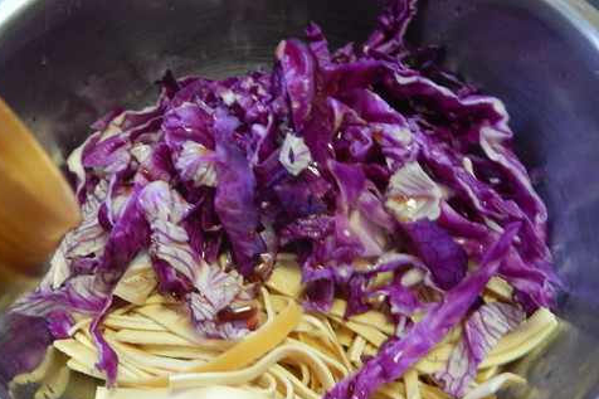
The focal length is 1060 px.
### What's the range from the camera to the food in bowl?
0.361 metres

